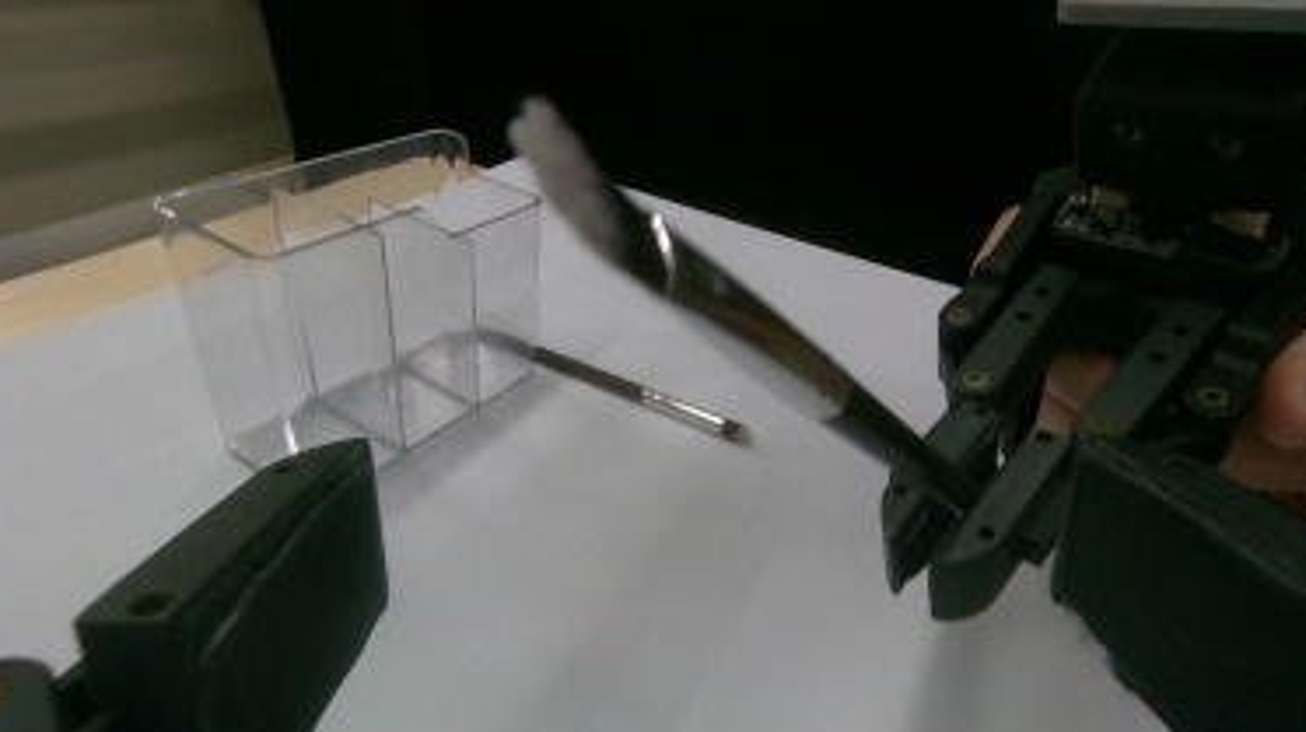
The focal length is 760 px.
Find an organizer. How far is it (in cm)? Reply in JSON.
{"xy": [358, 253], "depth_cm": 24.3}
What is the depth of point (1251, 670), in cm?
6.7
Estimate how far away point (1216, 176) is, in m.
0.183
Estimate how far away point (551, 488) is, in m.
0.301
